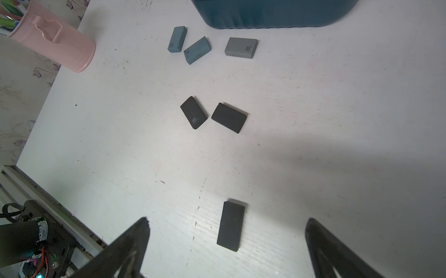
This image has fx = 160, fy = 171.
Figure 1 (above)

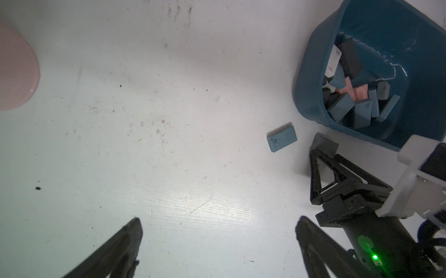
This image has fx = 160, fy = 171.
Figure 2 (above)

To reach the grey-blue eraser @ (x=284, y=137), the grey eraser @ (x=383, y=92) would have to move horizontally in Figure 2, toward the left.
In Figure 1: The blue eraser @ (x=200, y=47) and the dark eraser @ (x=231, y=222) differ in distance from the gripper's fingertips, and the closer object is the dark eraser.
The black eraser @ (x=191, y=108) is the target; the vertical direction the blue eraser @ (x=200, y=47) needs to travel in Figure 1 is down.
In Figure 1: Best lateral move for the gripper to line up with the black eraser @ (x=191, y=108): left.
